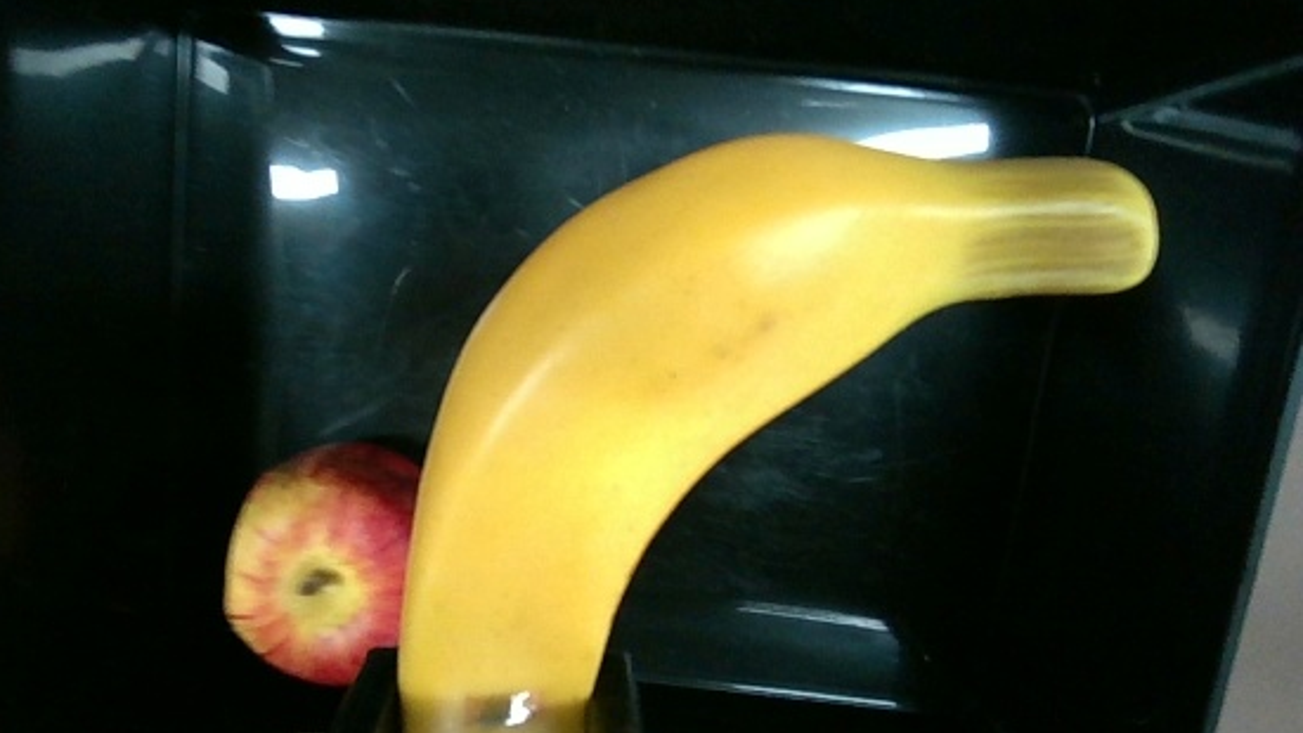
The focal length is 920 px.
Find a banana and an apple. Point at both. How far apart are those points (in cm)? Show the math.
Banana: pixel (689, 332), depth ≈ 12.7 cm
Apple: pixel (322, 594), depth ≈ 26.9 cm
Offset in the image plane ≈ 11.0 cm
Depth offset = 26.9 − 12.7 = 14.2 cm
Total distance = √(offset in the image plane² + depth offset²) = √(11.0² + 14.2²) = 18.0 cm
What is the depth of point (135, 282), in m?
0.280
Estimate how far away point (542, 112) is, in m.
0.301
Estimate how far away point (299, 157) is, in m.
0.308
